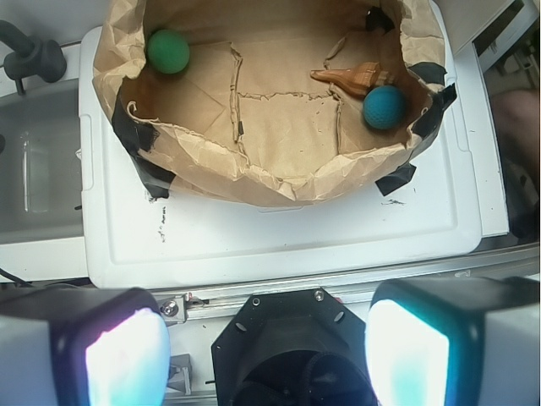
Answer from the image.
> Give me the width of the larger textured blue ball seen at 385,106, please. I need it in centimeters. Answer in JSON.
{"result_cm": 3.8}
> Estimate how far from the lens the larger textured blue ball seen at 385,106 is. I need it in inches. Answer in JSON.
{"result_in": 10.0}
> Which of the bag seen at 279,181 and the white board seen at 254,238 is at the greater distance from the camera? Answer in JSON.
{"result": "white board"}
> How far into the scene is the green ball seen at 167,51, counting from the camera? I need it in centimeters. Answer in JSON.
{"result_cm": 26.1}
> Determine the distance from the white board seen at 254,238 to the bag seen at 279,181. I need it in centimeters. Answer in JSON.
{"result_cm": 13.3}
